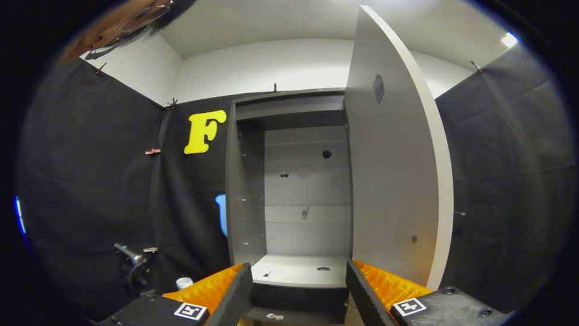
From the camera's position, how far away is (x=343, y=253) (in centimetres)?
67.9

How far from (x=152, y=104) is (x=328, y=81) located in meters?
1.171

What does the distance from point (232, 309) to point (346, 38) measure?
1882 mm

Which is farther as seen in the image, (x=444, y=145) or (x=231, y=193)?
(x=231, y=193)

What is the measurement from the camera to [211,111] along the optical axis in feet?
3.258

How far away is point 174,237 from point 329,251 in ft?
2.469

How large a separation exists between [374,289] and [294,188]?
68.6cm

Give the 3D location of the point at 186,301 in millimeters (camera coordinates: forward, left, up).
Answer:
(69, 62, -88)

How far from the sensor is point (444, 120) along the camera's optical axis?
0.843 m

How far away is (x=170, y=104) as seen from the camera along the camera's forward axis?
3.138 feet

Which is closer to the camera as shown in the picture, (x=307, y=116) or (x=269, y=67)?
(x=307, y=116)

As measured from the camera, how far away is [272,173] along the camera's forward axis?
790mm

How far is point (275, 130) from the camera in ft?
2.695

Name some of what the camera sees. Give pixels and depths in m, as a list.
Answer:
- grey door [395, 169]: 0.193 m
- open cabinet [303, 198]: 0.755 m

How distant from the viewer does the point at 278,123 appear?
679 millimetres

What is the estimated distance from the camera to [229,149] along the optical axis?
52.2 centimetres

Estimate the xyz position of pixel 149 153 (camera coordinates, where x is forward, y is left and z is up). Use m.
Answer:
(0.840, 0.773, 0.081)

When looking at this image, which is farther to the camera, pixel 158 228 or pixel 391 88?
pixel 158 228
